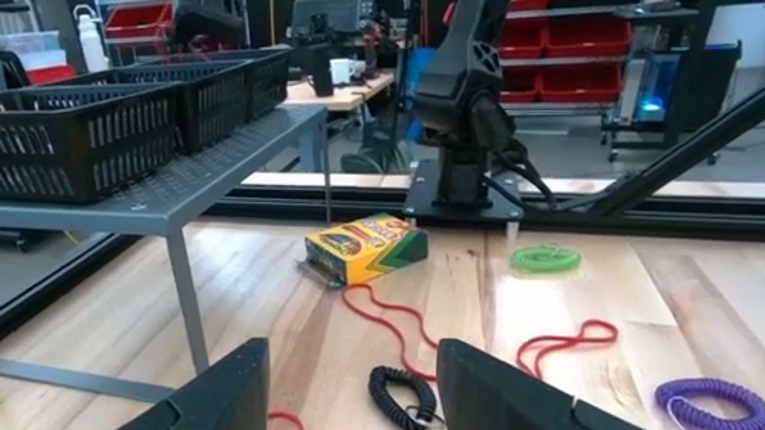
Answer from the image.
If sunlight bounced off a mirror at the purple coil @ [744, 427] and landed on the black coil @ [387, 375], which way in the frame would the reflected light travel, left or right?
left
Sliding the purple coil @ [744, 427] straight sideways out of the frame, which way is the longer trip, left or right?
left
